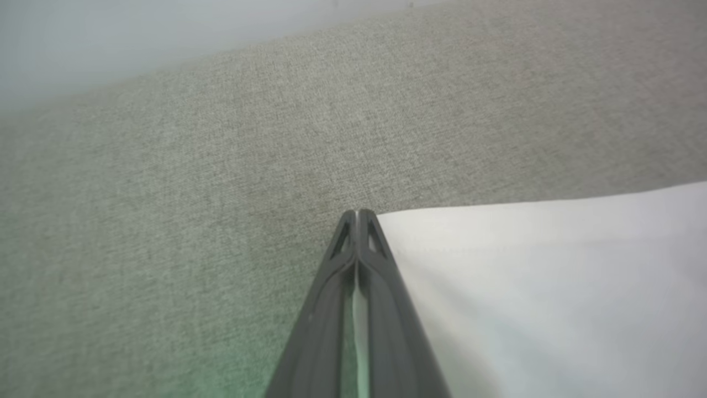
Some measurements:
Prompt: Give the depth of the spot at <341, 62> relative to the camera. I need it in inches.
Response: 5.2 inches.

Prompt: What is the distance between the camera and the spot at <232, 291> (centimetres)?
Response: About 8.9 centimetres.

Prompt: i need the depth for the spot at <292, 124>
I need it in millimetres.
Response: Close to 115 millimetres.

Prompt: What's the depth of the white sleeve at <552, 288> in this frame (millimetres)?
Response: Maybe 91 millimetres.

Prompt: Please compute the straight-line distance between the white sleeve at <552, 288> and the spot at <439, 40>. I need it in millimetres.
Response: I'd say 126 millimetres.

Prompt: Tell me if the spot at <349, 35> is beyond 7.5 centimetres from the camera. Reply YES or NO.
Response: YES

